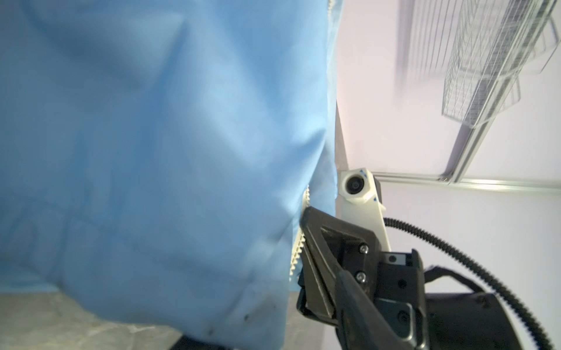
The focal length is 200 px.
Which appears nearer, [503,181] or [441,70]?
[441,70]

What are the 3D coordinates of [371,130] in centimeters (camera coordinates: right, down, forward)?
(31.6, -14.1, 71.2)

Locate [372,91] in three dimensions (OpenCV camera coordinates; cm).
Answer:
(26.6, -22.8, 59.3)

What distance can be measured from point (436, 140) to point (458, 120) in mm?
285

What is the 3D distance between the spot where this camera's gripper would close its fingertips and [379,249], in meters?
0.11

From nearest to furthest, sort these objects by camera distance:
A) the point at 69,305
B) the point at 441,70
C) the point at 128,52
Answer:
the point at 128,52 < the point at 69,305 < the point at 441,70

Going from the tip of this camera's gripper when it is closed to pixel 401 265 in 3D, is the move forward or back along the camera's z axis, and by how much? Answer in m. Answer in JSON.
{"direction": "forward", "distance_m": 0.058}

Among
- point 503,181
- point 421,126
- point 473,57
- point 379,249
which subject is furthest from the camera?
point 503,181

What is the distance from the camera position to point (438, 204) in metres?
0.76

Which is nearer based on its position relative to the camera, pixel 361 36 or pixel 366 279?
pixel 366 279

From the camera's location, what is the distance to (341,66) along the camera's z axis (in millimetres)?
559

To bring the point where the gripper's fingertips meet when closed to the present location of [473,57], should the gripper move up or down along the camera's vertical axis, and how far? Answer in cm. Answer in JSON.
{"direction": "up", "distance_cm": 29.7}

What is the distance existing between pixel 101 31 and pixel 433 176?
99.6cm

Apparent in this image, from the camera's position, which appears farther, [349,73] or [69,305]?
[349,73]

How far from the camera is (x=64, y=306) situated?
0.11 m

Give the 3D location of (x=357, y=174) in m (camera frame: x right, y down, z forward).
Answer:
(0.080, 0.002, 0.214)

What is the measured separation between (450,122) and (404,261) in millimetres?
643

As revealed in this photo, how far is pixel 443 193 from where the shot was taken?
30.57 inches

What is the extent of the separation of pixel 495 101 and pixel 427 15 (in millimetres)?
269

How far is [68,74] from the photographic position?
2.50 inches

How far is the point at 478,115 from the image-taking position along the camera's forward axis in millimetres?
526

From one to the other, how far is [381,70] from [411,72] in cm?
7.7

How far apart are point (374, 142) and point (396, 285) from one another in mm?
688

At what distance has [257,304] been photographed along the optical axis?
0.09 metres

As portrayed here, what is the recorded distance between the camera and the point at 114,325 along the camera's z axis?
12.6 centimetres

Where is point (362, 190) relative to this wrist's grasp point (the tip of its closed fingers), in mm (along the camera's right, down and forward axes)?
(82, -34, 109)

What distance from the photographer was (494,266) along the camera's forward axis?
2.016 ft
